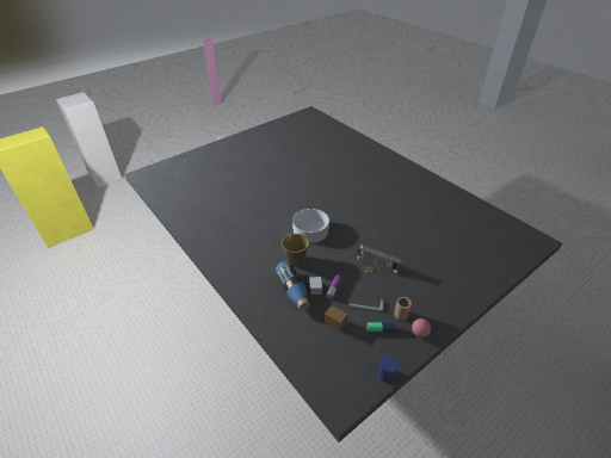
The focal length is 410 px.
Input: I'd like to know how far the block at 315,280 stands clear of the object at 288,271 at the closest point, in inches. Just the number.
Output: 0.5
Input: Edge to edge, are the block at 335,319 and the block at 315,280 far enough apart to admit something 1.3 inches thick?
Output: yes
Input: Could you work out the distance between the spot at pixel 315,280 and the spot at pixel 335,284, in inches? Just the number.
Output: 2.1
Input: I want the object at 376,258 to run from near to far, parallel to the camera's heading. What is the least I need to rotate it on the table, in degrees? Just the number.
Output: 60
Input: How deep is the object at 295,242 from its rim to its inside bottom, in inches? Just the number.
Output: 2.7
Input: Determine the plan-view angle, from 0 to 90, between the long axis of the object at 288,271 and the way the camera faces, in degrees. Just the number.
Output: 23
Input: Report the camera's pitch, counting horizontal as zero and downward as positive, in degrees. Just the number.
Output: 42
